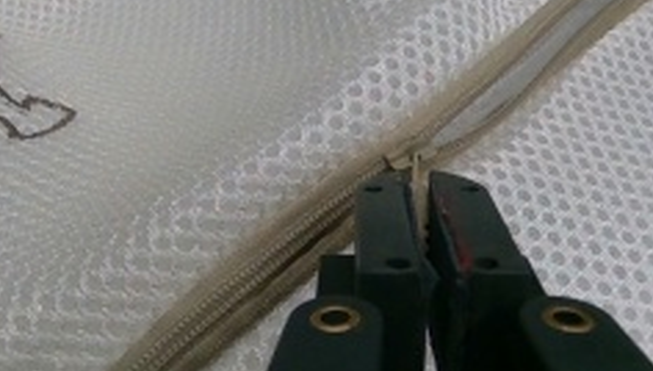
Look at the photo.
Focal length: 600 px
distance from camera to the spot at (446, 195), in cm? A rough figure will do. Number only. -> 10
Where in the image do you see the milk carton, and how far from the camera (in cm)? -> not in frame
Does the camera see the spot at (388, 253) from a shorter distance than the zipper at (543, 31)? True or false? -> true
